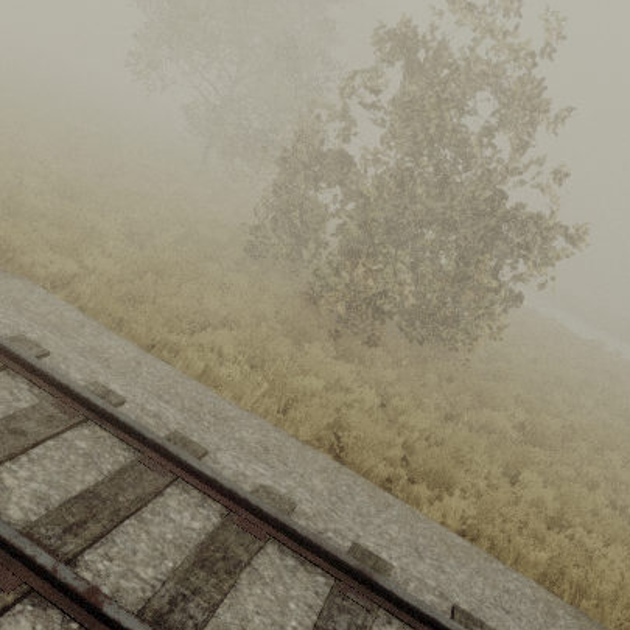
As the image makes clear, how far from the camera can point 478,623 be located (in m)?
4.12

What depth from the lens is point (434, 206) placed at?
1104 centimetres

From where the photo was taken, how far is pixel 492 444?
911 cm

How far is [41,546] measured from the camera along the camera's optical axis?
3181mm

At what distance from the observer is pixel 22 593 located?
2858 mm

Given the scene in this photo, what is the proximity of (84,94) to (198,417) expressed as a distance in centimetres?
3367

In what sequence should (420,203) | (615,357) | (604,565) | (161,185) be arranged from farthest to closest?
(615,357) → (161,185) → (420,203) → (604,565)

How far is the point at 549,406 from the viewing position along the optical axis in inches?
457

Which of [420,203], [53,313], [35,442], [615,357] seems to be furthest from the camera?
[615,357]

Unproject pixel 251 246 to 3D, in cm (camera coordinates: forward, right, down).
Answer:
(1374, -173, -177)

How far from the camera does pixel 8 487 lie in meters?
3.59

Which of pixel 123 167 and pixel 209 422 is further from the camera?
pixel 123 167

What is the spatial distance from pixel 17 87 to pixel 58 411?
87.1 ft

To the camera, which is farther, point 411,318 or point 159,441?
point 411,318

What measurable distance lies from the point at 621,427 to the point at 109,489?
13.6m

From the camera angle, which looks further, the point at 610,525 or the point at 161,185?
the point at 161,185

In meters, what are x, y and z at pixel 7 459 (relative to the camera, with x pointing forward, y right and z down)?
(3.80, -2.43, 1.15)

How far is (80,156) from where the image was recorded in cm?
1585

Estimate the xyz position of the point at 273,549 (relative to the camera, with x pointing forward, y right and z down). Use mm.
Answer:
(4049, -359, 2018)

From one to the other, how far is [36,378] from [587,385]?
52.2ft

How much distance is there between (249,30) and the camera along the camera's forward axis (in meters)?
22.3

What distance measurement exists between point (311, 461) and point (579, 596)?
137 inches
